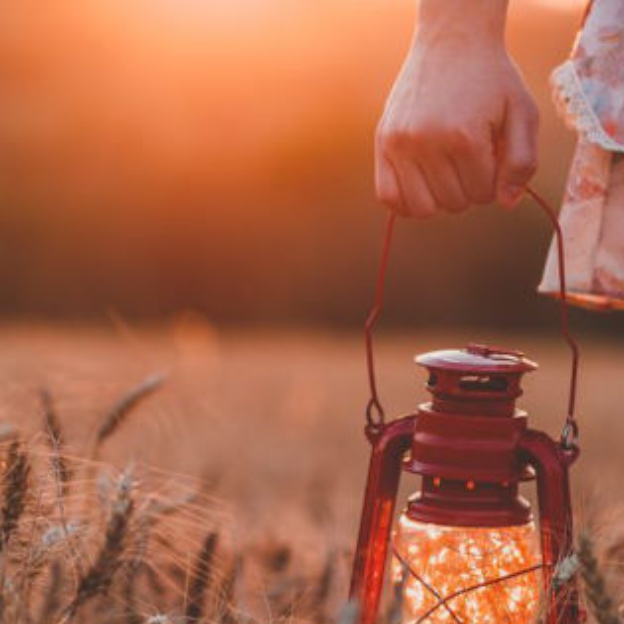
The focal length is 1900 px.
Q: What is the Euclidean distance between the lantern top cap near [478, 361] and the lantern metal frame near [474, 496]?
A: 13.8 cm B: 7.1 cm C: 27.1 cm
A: B: 7.1 cm
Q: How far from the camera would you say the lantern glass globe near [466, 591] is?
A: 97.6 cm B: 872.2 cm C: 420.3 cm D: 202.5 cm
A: A: 97.6 cm
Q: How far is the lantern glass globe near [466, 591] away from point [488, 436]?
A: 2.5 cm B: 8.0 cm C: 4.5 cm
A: B: 8.0 cm
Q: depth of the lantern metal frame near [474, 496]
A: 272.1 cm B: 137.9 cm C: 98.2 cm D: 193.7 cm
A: C: 98.2 cm
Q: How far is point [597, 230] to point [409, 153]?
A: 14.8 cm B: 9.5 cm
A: A: 14.8 cm
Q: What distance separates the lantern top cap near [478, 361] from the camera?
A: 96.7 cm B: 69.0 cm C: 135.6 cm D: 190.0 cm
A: A: 96.7 cm
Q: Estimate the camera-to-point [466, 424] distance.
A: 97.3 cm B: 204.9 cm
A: A: 97.3 cm
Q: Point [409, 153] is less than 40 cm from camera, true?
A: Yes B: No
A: B: No
